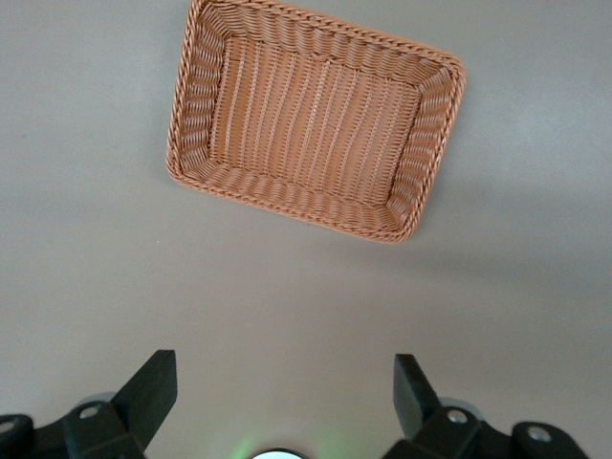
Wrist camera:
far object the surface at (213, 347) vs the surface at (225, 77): surface at (213, 347)
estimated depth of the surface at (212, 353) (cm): 63
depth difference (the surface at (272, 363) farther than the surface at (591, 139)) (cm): 12
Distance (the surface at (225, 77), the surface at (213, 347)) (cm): 43
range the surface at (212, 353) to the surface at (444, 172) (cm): 47
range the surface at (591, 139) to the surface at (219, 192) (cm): 52
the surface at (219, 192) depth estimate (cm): 50
